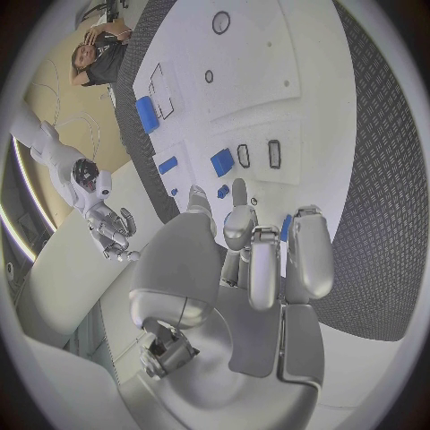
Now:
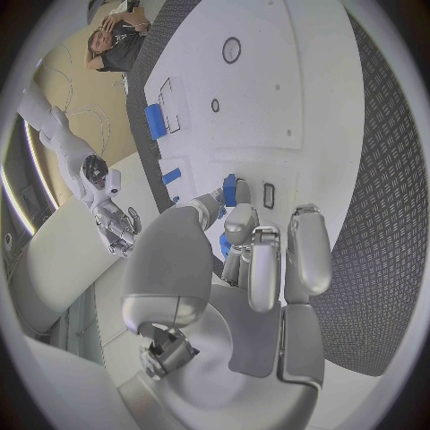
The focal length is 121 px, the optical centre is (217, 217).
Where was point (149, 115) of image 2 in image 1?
[140, 108]
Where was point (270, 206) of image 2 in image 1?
[277, 165]
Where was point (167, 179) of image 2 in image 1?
[161, 170]
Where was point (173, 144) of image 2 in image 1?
[166, 133]
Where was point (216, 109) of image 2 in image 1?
[210, 80]
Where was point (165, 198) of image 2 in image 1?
[162, 196]
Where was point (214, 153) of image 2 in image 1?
[211, 127]
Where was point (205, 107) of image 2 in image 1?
[198, 81]
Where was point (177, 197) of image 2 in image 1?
[176, 190]
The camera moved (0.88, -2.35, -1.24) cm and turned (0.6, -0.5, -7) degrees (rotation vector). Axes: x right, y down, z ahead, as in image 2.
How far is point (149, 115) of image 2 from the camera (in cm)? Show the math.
Same point in image 1: (140, 108)
Lens distortion: too large to triangulate
Estimated depth ≈ 18.7 cm
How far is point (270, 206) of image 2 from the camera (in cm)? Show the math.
Same point in image 1: (277, 165)
Lens distortion: too large to triangulate
Estimated depth ≈ 12.0 cm
